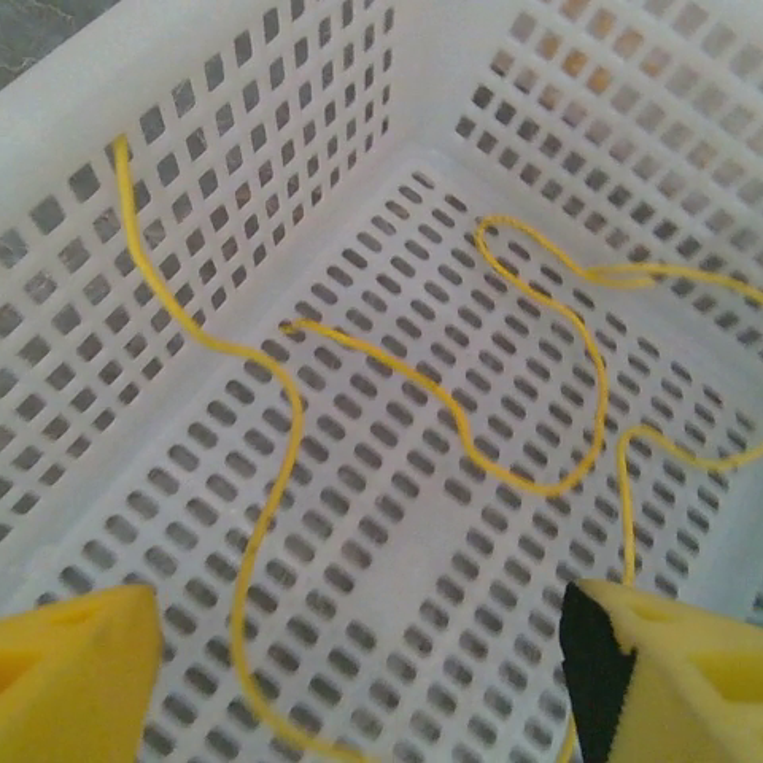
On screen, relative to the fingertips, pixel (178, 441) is higher.
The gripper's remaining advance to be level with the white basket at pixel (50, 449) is 2.9 inches.
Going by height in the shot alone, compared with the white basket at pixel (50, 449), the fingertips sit lower.
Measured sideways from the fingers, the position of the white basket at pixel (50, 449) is 3.3 inches to the left.
